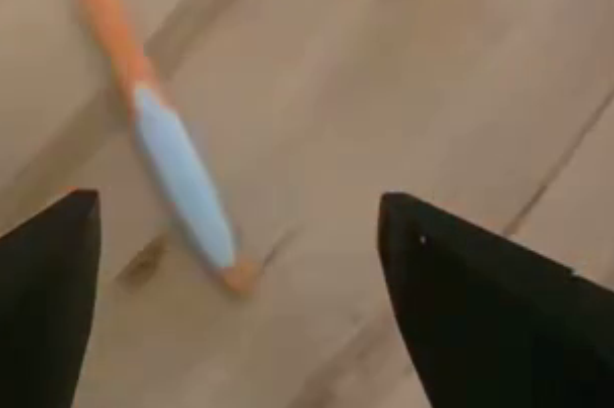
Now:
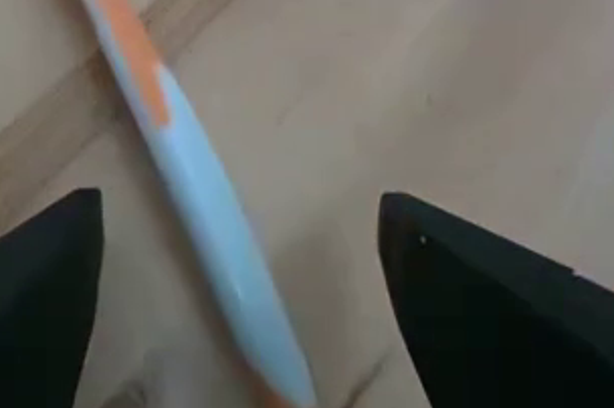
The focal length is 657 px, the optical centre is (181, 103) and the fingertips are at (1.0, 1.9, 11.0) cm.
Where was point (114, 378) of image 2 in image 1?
[143, 240]
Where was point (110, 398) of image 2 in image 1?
[141, 250]
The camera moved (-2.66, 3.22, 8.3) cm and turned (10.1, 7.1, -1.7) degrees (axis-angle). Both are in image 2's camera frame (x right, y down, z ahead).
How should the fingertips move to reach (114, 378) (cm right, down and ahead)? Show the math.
Match in image 1: (143, 240)
Lens distortion: small
Without the rotation = (143, 240) rotated by (-10.1, -7.1, 1.7) degrees = (49, 368)
Disparity in x = 49 − 114 = -65 px
Pixels from centre = 49 − 181 = -132 px
Depth = (focal length × move right − pixels from centre × move ahead) ÷ disparity = (657 × (-2.66) − (-132) × 8.3) ÷ (-65) = (-1747.62 − (-1095.6)) ÷ (-65) = -652.02 ÷ (-65) = 10.0 cm
Right of the camera = (x − centre x) × depth ÷ focal length = (114 − 181) × 10.0 ÷ 657 = -1.0 cm
Down from the camera = (y − centre y) × depth ÷ focal length = (378 − 103) × 10.0 ÷ 657 = 4.2 cm
From the fingertips = (right, down, depth) − fingertips = (-1.0, 4.2, 10.0) − (1.0, 1.9, 11.0) = (-2.0, 2.3, -1.0) cm
Between the fingers? no
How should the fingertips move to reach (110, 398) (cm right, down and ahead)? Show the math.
Match in image 1: (141, 250)
Lens distortion: small
Without the rotation = (141, 250) rotated by (-10.1, -7.1, 1.7) degrees = (47, 379)
Disparity in x = 47 − 110 = -63 px
Pixels from centre = 47 − 181 = -134 px
Depth = (focal length × move right − pixels from centre × move ahead) ÷ disparity = (657 × (-2.66) − (-134) × 8.3) ÷ (-63) = (-1747.62 − (-1112.2)) ÷ (-63) = -635.42 ÷ (-63) = 10.1 cm
Right of the camera = (x − centre x) × depth ÷ focal length = (110 − 181) × 10.1 ÷ 657 = -1.1 cm
Down from the camera = (y − centre y) × depth ÷ focal length = (398 − 103) × 10.1 ÷ 657 = 4.5 cm
From the fingertips = (right, down, depth) − fingertips = (-1.1, 4.5, 10.1) − (1.0, 1.9, 11.0) = (-2.1, 2.6, -0.9) cm
Between the fingers? no
